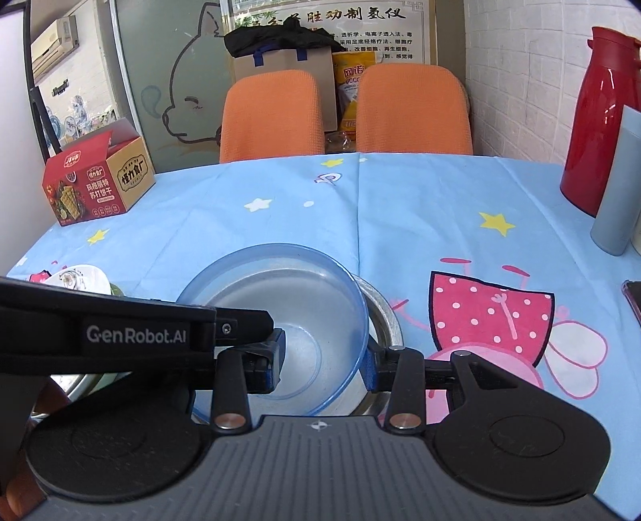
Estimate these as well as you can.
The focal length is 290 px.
I want to know how far the translucent blue plastic bowl near x=281, y=305 is from pixel x=493, y=244.
Answer:
25.0 centimeters
distance camera pixel x=414, y=340
Answer:
21.1 centimeters
How much distance separates the camera from the translucent blue plastic bowl near x=281, y=305?
Answer:
15.4 centimeters
Identify whichever of pixel x=185, y=109 and pixel x=517, y=148 lies farther from the camera.
Answer:
pixel x=185, y=109
Give the depth of pixel x=287, y=404 relative to the camera.
Answer:
12.8 centimeters
